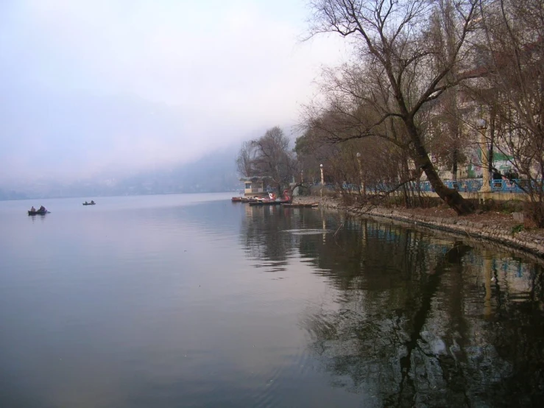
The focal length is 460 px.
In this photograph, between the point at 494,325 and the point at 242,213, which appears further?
the point at 242,213

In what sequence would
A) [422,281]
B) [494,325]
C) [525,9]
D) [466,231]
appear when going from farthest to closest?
1. [466,231]
2. [525,9]
3. [422,281]
4. [494,325]

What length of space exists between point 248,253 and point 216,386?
12.9 metres

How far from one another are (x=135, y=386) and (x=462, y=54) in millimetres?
19046

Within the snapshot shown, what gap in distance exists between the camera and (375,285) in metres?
11.7

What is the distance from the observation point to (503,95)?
16.6m

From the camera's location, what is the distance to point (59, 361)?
301 inches

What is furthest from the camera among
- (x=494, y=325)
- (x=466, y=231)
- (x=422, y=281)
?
(x=466, y=231)

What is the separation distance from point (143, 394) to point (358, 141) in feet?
103

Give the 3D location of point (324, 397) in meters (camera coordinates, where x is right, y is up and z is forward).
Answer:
(0.67, -2.47, 5.86)

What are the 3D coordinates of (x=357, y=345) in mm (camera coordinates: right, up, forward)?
(1393, -2300, 7492)

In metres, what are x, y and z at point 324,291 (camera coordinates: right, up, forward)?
(1.30, -2.17, 11.42)

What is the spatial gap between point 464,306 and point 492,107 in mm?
10027

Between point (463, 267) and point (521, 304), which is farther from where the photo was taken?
point (463, 267)

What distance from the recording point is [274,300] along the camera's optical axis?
1091cm

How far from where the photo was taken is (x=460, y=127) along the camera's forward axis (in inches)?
846

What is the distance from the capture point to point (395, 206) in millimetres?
33656

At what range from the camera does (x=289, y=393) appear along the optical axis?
6016 millimetres

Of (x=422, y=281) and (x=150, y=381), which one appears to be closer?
(x=150, y=381)

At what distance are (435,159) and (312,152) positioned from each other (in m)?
33.6

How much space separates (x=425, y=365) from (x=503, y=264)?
27.3 feet

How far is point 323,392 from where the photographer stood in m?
5.97

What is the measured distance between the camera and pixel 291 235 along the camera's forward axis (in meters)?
25.2
